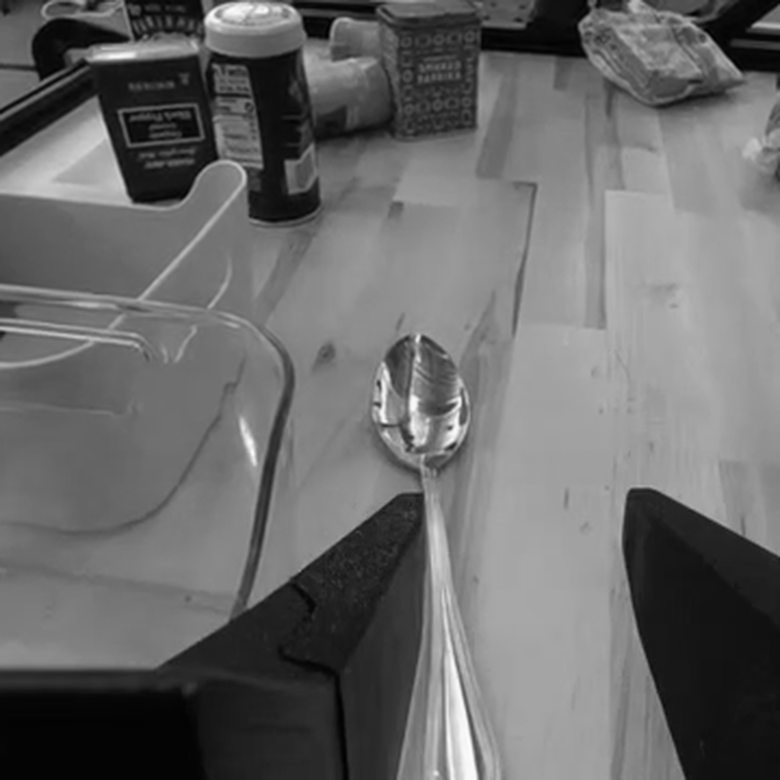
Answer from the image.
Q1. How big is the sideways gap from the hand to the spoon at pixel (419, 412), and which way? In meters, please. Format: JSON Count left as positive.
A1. {"left_m": 0.028}

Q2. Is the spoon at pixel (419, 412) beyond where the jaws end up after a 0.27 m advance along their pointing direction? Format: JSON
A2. {"estimate": false}

